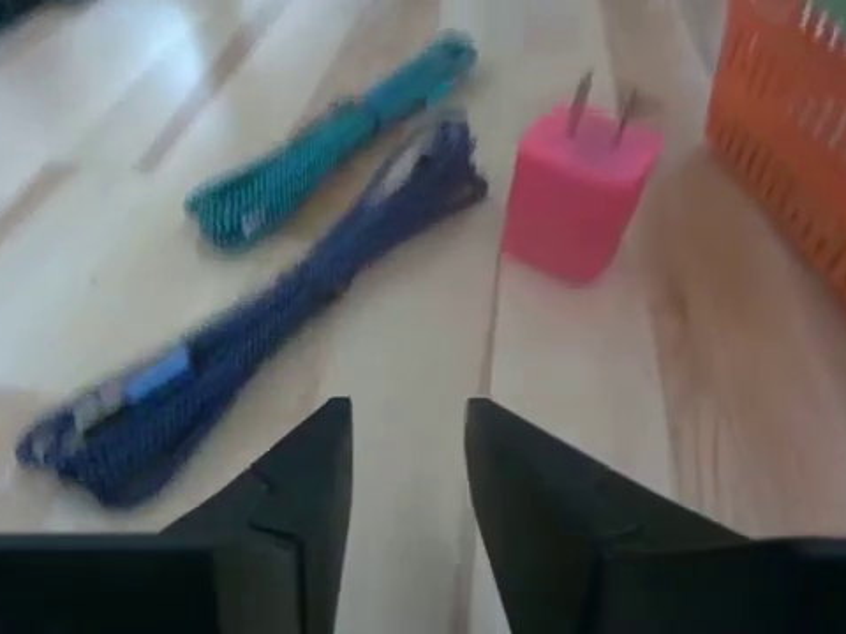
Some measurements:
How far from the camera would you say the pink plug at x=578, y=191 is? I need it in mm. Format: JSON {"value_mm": 158}
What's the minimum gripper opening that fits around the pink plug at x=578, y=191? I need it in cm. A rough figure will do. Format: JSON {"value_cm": 4}
